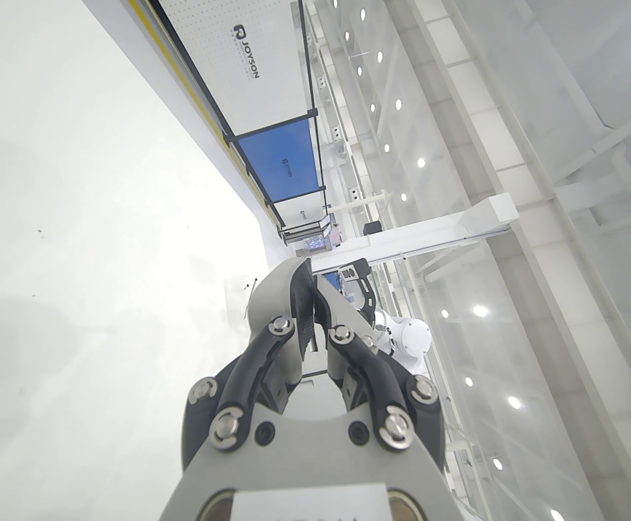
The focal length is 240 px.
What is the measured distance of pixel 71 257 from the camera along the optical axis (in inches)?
7.13

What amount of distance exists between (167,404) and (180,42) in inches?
92.94

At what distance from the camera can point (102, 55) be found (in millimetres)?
256

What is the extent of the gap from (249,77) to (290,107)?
440 mm

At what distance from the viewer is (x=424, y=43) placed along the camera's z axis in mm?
3444

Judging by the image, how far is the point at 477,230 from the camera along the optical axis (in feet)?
9.652

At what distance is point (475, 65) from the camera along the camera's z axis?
114.08 inches

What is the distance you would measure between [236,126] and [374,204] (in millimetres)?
4065

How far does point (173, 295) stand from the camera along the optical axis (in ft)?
0.952

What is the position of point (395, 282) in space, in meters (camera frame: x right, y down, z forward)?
(2.018, 0.183, 5.354)

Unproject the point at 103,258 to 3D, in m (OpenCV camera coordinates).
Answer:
(-0.198, -0.016, 0.209)

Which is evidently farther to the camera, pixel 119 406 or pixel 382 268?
pixel 382 268

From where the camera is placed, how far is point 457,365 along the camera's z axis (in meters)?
4.207

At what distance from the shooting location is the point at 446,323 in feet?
14.244

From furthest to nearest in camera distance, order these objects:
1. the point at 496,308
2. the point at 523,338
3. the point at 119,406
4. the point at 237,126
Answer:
1. the point at 496,308
2. the point at 523,338
3. the point at 237,126
4. the point at 119,406

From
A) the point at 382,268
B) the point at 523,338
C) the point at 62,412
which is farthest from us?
the point at 382,268

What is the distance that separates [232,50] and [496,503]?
6952mm

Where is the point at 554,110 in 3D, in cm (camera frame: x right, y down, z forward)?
(247.6, -168.6, 215.3)

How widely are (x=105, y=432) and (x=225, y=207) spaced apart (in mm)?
463

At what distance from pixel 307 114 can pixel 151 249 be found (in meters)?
2.541

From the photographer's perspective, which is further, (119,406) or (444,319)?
(444,319)

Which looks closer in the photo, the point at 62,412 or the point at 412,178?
the point at 62,412

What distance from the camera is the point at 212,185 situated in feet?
1.602
